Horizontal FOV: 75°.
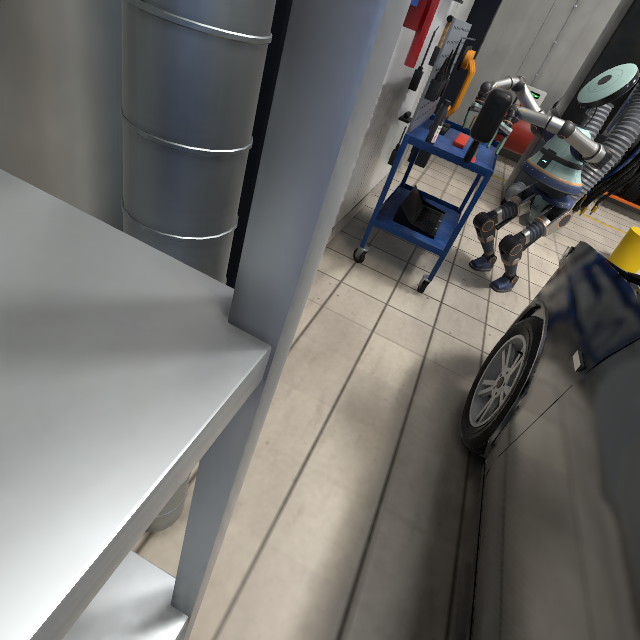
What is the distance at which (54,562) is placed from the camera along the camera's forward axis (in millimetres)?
128

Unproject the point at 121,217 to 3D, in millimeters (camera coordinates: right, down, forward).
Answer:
(-401, -207, 843)

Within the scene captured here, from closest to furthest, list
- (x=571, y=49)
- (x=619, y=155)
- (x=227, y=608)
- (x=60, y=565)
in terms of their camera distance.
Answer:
(x=60, y=565) → (x=227, y=608) → (x=619, y=155) → (x=571, y=49)

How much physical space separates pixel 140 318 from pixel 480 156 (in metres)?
2.67

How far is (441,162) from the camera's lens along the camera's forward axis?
5198 millimetres

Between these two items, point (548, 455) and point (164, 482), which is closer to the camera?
point (164, 482)

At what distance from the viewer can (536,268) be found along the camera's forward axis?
139.86 inches

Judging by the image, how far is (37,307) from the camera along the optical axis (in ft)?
0.65

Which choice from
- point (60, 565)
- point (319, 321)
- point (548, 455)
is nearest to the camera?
point (60, 565)

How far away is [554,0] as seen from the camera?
5.38 metres

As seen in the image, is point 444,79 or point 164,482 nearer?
point 164,482

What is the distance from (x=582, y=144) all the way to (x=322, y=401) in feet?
6.39

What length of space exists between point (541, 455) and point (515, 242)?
1.93 m

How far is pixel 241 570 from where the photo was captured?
1221 mm

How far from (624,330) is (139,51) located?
1164 mm

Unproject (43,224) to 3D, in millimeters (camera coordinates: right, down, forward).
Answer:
(-162, -56, 245)

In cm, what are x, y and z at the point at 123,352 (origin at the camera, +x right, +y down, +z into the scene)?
(-9.1, 1.5, 19.4)

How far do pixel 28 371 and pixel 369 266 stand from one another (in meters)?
2.65

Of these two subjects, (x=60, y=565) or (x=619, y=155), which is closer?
(x=60, y=565)

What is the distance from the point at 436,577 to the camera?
1369 mm

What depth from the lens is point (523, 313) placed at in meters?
1.86

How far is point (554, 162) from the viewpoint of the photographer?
247.3 centimetres

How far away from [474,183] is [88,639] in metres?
3.12
